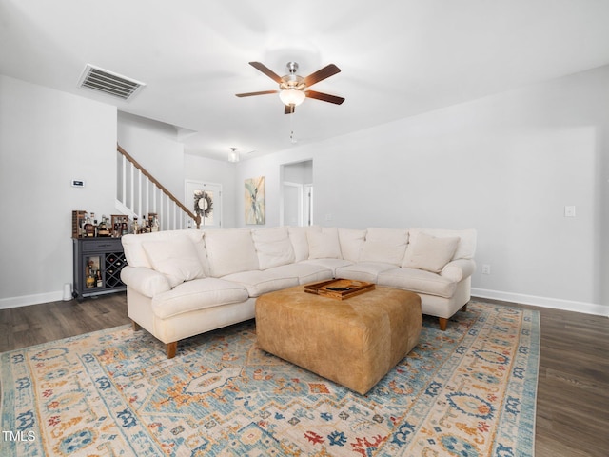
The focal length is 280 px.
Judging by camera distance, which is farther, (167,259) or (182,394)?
(167,259)

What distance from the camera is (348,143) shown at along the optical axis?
205 inches

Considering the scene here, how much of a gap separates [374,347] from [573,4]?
2.89 metres

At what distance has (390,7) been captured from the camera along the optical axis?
213 cm

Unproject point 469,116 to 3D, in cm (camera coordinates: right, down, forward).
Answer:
(224, -152, 384)

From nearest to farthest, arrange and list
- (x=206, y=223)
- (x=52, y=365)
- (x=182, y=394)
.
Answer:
(x=182, y=394), (x=52, y=365), (x=206, y=223)

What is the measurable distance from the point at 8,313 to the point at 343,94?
15.0 feet

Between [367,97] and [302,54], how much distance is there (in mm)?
1286

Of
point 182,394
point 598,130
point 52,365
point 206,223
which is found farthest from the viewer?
point 206,223

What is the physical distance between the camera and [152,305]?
2027 millimetres

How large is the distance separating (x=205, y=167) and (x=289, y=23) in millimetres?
5452

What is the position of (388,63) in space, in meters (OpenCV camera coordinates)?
(0.86, -1.68, 2.88)

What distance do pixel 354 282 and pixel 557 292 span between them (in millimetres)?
2636

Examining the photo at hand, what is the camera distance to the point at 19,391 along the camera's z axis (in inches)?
63.9

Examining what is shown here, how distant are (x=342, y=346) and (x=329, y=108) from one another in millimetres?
3419

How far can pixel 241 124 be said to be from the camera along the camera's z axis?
4750 millimetres

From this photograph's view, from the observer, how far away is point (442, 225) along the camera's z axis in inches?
161

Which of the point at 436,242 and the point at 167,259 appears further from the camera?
the point at 436,242

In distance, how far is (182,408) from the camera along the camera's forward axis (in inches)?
58.4

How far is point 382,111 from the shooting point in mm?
4191

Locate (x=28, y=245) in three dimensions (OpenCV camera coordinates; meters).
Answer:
(-3.35, 0.20, 3.42)

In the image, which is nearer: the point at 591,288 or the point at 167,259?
the point at 167,259

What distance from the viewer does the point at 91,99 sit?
3.81m
